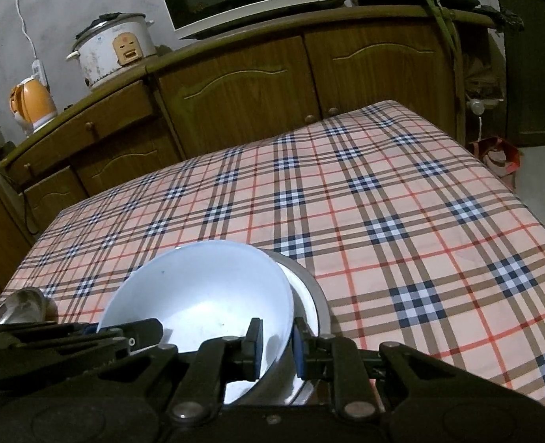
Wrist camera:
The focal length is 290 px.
the spot at pixel 472,152 vs the spot at pixel 268,40, which is further away
a. the spot at pixel 472,152 b. the spot at pixel 268,40
Answer: a. the spot at pixel 472,152
the spot at pixel 309,225 vs the spot at pixel 162,53, which is further away
a. the spot at pixel 309,225 b. the spot at pixel 162,53
Answer: b. the spot at pixel 162,53
the spot at pixel 158,199 vs the spot at pixel 312,213, which is further away
a. the spot at pixel 158,199 b. the spot at pixel 312,213
Answer: a. the spot at pixel 158,199
